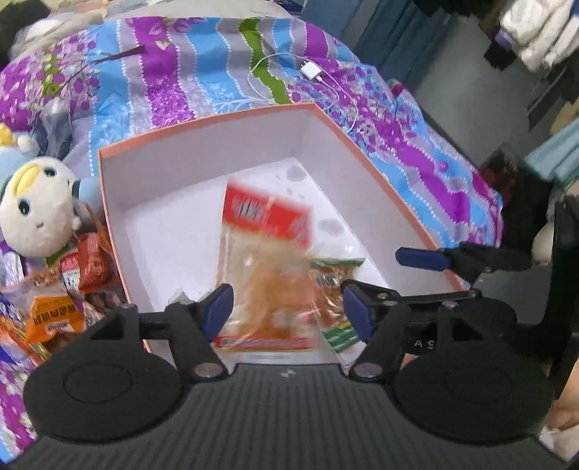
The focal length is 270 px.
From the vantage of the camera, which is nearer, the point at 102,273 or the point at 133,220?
the point at 102,273

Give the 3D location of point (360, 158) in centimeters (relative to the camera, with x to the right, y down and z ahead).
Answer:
(9.5, -9.0, 34.0)

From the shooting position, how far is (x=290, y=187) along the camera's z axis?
0.429 metres

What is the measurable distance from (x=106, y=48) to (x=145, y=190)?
361 millimetres

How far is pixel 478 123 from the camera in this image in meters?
1.598

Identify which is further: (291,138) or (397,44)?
(397,44)

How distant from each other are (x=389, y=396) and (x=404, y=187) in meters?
0.506

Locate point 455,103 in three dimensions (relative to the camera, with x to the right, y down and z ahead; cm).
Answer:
(132.6, -98.1, 168.2)

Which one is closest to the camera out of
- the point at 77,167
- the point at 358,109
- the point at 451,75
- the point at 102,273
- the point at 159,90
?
the point at 102,273

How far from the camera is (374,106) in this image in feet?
2.059

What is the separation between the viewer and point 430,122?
1938mm

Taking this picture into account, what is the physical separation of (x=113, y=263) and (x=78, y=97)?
34.4cm

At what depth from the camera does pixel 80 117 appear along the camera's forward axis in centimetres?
35.9

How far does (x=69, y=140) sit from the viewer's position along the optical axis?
0.328 meters

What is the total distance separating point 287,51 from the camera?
0.595 m

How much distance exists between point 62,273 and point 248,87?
1.655 ft

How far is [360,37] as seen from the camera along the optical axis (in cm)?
185.5

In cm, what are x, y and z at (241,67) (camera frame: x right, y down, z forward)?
(-11.1, -37.9, 55.3)

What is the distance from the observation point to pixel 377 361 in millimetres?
64

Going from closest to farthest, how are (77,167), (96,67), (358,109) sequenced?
(77,167), (96,67), (358,109)

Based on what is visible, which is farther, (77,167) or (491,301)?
(77,167)

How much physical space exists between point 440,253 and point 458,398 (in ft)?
0.670

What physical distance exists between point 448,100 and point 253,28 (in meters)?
1.888
